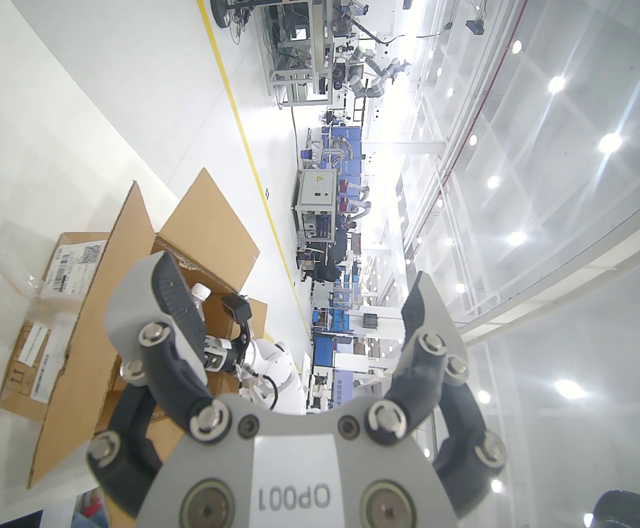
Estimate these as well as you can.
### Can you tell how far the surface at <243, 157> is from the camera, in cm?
250.9 centimeters.

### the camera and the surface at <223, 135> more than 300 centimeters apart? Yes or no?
No.

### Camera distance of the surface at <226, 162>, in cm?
216.2 centimeters.

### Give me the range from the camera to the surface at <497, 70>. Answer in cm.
447.9 centimeters.

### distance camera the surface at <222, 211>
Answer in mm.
427 millimeters.

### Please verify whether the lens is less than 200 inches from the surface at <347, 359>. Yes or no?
No.

